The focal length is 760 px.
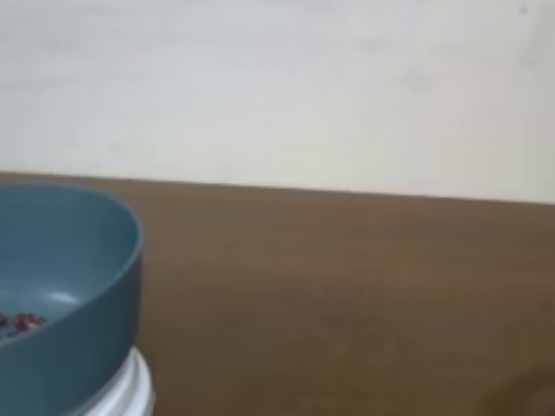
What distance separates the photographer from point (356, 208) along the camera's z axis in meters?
0.618

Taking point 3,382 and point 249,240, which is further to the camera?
point 249,240

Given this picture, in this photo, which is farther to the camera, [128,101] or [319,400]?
[128,101]

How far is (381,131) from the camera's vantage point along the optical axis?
61.8cm

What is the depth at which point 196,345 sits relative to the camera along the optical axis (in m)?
0.455

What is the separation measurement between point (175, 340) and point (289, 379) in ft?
0.273

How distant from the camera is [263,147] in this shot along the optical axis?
65.9 cm

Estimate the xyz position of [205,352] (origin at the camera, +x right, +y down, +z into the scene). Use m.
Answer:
(-0.040, 0.084, 0.448)

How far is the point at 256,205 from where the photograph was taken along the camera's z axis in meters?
0.638

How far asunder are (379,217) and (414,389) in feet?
0.737

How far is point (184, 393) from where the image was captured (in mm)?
413

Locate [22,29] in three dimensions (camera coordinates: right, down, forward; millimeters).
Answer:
(-206, -146, 685)

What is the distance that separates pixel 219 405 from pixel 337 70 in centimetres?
30.8

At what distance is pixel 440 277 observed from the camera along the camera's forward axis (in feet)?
1.645

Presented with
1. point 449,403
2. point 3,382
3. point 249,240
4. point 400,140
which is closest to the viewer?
point 3,382

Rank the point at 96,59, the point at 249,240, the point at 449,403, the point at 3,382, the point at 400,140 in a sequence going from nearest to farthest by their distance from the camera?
the point at 3,382 < the point at 449,403 < the point at 249,240 < the point at 400,140 < the point at 96,59

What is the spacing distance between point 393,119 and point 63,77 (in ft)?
0.935

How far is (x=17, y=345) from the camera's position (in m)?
0.286

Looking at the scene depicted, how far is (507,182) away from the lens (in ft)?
1.972

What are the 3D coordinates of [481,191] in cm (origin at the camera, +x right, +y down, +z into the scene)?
(17.0, -1.4, 61.1)

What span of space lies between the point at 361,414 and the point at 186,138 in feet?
1.182

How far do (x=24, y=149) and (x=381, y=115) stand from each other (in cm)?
33.2
